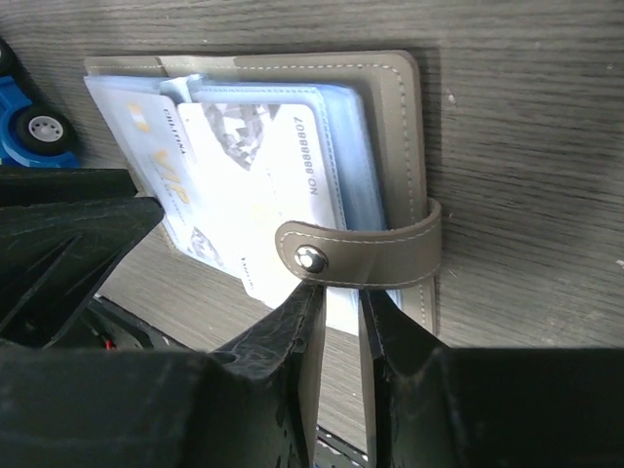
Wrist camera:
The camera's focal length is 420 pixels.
Question: distance from camera to point (x=263, y=221)?
a) 15.6 centimetres
b) 10.1 centimetres
c) 6.6 centimetres
Answer: a) 15.6 centimetres

Question: For point (x=620, y=314) and point (x=493, y=331), whose distance to the camera is larger?
a) point (x=493, y=331)
b) point (x=620, y=314)
Answer: a) point (x=493, y=331)

Question: is point (x=608, y=207) further away than 22 centimetres from cam
a) Yes
b) No
Answer: b) No

Question: closest to cam between point (x=197, y=104) and point (x=320, y=245)?
a) point (x=197, y=104)
b) point (x=320, y=245)
Answer: b) point (x=320, y=245)

